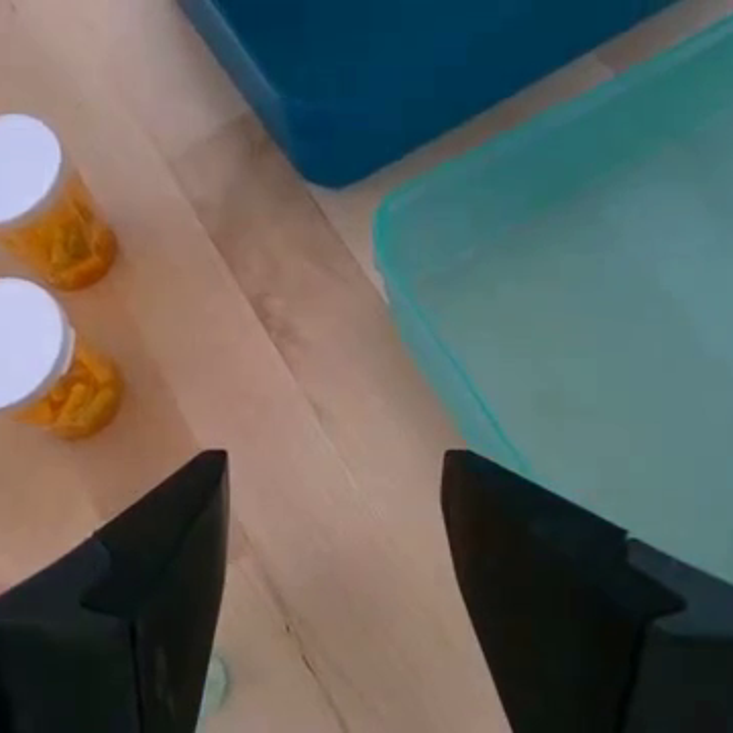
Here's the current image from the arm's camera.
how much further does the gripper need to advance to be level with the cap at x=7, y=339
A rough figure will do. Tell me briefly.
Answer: Roughly 0.10 m ahead of the tips.
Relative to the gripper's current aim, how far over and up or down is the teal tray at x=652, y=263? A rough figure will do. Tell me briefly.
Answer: It needs 0.14 m to the right and 0.01 m up.
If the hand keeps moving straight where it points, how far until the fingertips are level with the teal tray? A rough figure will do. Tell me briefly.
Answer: About 0.15 m.
